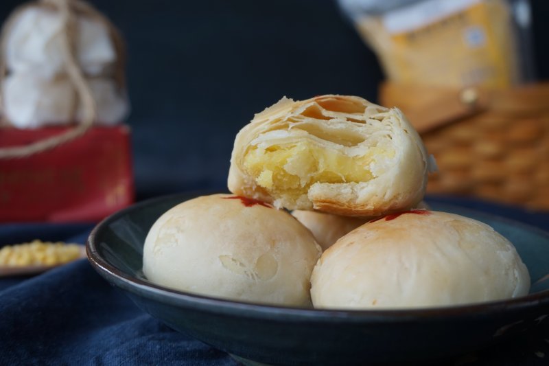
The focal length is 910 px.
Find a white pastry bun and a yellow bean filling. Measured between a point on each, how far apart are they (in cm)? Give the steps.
White pastry bun: pixel (418, 264), depth ≈ 24.9 cm
Yellow bean filling: pixel (305, 167), depth ≈ 29.6 cm
Offset across the image ≈ 4.0 cm
Depth offset = 29.6 − 24.9 = 4.7 cm
Straight-line distance = √(offset across the image² + depth offset²) = √(4.0² + 4.7²) = 6.2 cm
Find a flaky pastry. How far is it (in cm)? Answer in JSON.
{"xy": [331, 158], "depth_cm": 29.4}
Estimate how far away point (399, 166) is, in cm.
28.1
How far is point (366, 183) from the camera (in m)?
0.287
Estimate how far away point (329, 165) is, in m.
0.295
